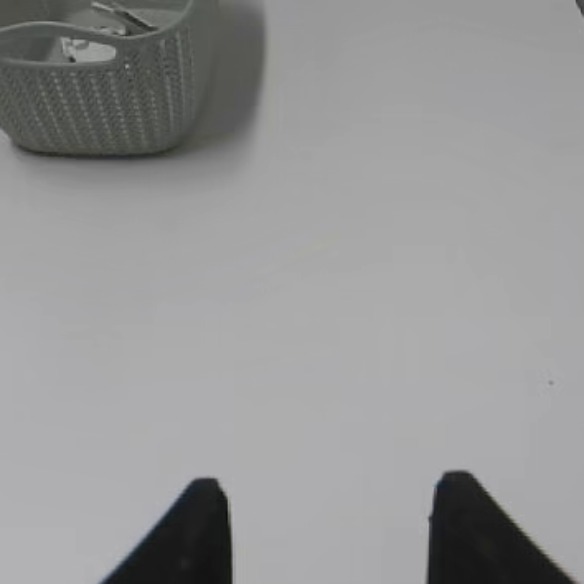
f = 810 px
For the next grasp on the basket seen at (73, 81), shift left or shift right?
left

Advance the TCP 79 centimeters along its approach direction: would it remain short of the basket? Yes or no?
no

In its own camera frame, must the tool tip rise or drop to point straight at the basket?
up

